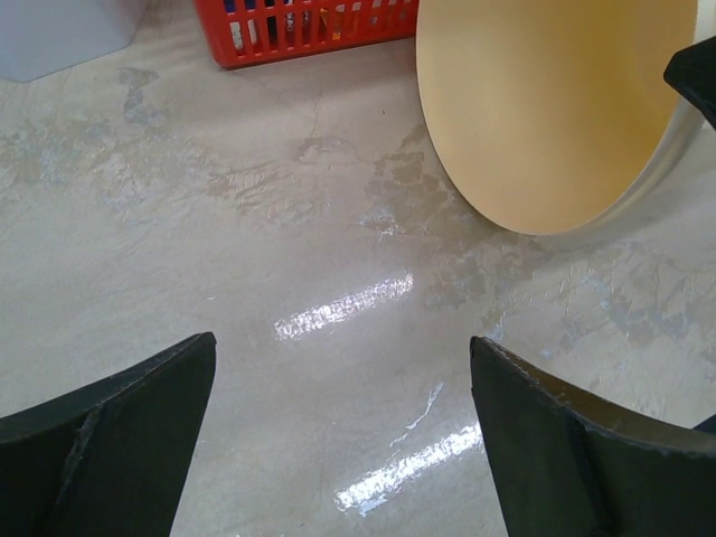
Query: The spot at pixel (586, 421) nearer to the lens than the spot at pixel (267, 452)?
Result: Yes
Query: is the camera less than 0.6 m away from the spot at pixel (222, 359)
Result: Yes
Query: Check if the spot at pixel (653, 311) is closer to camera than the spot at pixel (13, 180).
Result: No
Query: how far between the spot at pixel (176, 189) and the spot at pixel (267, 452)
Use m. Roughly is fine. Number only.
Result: 0.21
